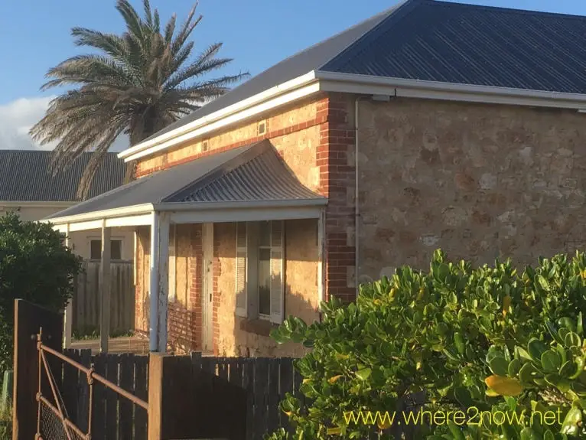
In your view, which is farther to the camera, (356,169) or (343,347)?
(356,169)

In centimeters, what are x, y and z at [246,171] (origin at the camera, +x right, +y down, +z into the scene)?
(-61, -64, 941)

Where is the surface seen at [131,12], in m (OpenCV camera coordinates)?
(-4.56, -5.84, 20.23)

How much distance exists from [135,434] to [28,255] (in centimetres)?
469

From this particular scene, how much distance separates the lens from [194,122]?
11820 millimetres

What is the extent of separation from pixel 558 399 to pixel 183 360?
1.42 metres

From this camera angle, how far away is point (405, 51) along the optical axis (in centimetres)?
962

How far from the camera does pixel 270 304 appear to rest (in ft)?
34.2

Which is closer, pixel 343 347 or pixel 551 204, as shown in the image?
pixel 343 347

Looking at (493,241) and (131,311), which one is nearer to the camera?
(493,241)

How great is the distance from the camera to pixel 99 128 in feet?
64.4

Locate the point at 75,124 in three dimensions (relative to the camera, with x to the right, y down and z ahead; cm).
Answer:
(-590, -259, 1947)

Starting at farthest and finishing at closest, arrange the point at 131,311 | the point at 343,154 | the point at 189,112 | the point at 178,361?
the point at 189,112
the point at 131,311
the point at 343,154
the point at 178,361

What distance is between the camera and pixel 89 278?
717 inches

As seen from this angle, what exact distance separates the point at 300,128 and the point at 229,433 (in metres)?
6.41

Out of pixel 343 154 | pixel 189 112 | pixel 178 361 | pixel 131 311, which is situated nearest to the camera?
pixel 178 361

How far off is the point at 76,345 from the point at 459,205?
9752mm

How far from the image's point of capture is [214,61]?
834 inches

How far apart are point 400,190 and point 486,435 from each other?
6.76m

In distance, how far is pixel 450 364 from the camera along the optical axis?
2932 millimetres

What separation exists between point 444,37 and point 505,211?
2.86 m

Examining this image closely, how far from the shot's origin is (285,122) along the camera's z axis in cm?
964

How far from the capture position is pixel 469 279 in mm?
3438
